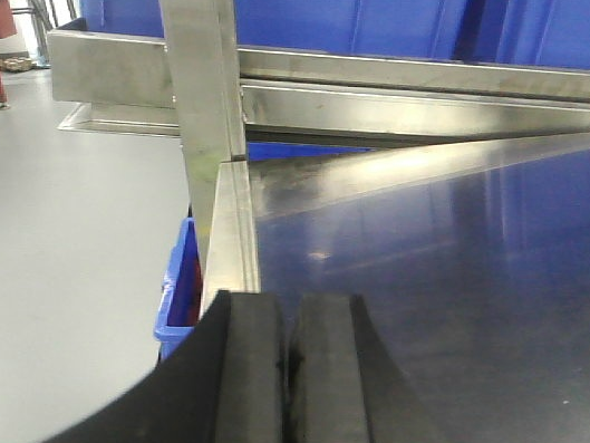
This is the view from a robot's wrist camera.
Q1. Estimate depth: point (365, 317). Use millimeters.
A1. approx. 107 mm

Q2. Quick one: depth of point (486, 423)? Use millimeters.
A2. approx. 276 mm

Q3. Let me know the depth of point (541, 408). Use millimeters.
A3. approx. 276 mm

